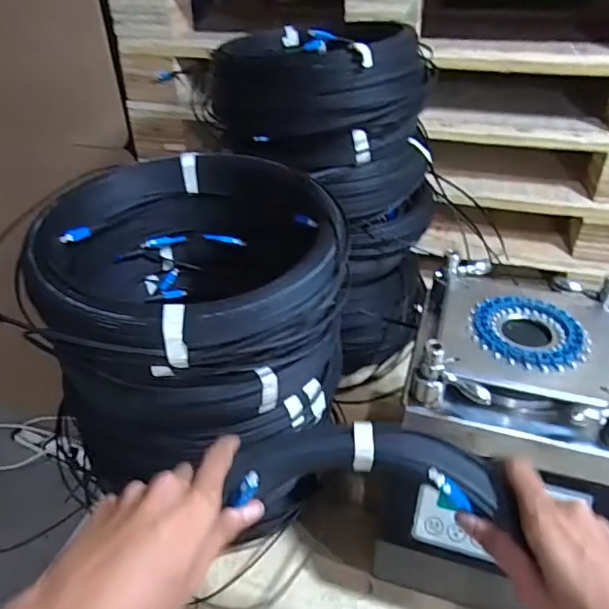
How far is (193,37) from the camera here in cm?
107.0

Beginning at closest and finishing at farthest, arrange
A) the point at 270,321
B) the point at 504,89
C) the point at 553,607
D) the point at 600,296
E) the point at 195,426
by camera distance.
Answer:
the point at 553,607, the point at 270,321, the point at 195,426, the point at 600,296, the point at 504,89

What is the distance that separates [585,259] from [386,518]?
28.50 inches

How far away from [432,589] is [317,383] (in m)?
0.246

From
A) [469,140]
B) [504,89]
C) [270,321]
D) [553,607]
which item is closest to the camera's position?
[553,607]

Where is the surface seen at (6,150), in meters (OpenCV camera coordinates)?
(-1.082, -0.560, 1.888)

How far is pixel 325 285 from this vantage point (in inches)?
18.28

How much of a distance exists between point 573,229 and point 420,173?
0.454 m

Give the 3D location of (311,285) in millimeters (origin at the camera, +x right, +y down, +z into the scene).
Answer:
(6, -17, 452)

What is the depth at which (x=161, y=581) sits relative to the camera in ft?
0.971

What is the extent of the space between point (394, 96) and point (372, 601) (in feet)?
2.065

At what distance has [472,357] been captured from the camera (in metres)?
0.508

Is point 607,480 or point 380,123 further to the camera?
point 380,123

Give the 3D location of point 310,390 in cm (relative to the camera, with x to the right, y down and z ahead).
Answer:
(0.6, 9.0, 54.5)

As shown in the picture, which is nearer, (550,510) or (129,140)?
(550,510)

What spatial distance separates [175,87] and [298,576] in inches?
36.65

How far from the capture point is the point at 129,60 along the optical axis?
107.0 cm

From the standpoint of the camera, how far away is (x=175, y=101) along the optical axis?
43.23 inches

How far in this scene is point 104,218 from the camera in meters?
0.591

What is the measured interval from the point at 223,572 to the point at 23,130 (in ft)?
6.068

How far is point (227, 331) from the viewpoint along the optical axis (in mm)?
423

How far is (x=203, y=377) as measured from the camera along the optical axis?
46.8cm

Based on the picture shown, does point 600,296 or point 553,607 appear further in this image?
point 600,296
